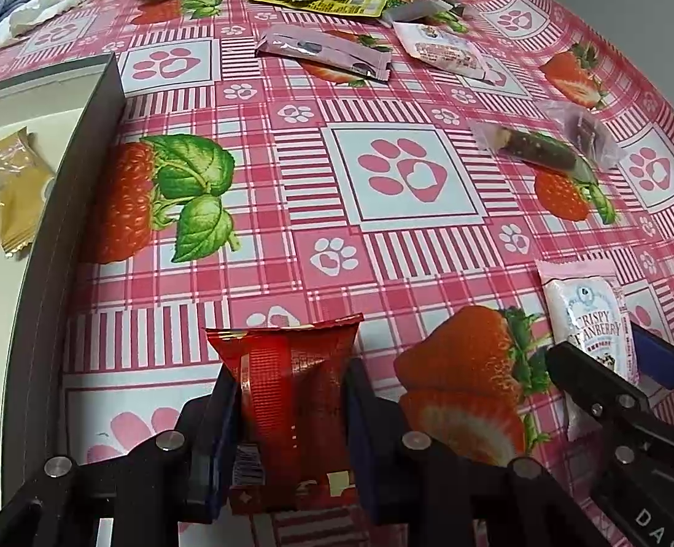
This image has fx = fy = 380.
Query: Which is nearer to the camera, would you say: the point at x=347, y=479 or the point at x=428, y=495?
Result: The point at x=428, y=495.
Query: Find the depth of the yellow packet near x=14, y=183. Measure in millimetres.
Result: Roughly 119 millimeters.
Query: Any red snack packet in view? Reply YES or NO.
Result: YES.
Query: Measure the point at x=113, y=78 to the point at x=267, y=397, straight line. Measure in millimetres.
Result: Roughly 173 millimeters.
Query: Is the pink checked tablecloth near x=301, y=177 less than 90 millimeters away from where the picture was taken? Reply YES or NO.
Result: NO.
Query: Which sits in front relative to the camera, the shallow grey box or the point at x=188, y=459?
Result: The point at x=188, y=459.
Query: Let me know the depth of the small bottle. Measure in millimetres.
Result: Not in the image.
